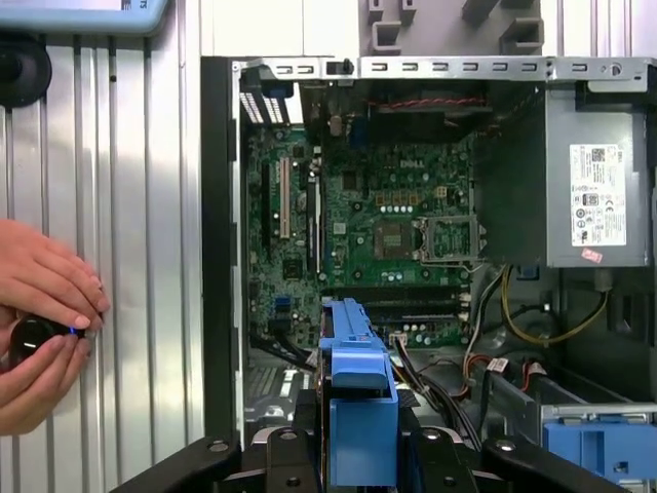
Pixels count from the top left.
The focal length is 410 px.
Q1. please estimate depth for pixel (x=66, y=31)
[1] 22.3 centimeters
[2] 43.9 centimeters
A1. 2

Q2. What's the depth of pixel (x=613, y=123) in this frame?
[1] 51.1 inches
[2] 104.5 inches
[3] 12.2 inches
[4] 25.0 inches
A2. 3

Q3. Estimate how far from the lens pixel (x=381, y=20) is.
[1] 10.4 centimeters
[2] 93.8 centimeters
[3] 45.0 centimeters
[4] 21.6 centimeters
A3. 3

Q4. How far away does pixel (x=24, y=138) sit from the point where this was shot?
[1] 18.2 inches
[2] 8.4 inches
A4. 1

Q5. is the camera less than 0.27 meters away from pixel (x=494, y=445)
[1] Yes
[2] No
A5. 1

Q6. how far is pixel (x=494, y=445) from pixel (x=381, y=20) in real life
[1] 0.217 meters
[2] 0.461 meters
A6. 2

